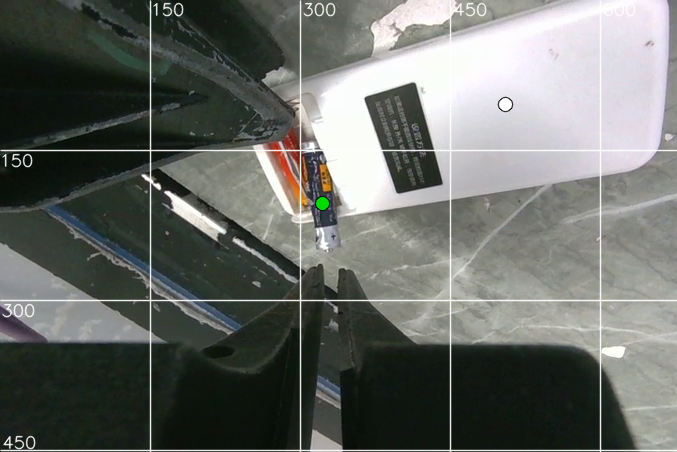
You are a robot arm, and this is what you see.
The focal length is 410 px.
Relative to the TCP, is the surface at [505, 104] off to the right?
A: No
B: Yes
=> B
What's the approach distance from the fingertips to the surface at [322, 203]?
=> 2.3 centimetres
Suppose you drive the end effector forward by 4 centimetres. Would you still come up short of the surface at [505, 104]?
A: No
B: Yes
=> A
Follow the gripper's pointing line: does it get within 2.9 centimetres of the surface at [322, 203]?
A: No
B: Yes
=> B
